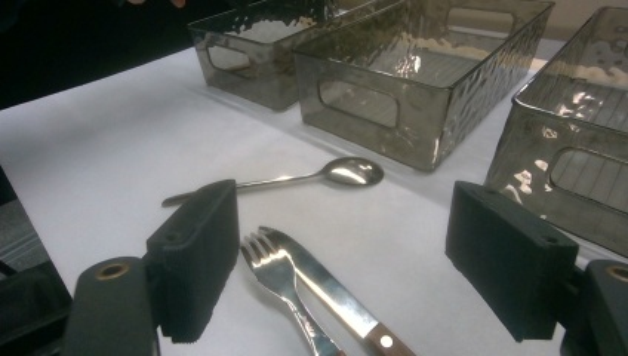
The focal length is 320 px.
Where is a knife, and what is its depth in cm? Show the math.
Position in the image: (331, 291)
Edges: (324, 303), (342, 285)
Apparent span = √((342 - 324)² + (303 - 285)²) = 25 px
Actual span ≈ 1.5 cm
Depth = focal length × actual span / apparent span = 320 × 1.5 / 25 = 19.2 cm
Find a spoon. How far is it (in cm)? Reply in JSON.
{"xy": [350, 171], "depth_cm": 27.8}
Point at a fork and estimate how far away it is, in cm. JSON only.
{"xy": [268, 261], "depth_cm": 19.5}
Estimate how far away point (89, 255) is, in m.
0.232
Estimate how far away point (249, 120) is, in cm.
35.8
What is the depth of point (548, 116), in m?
0.180
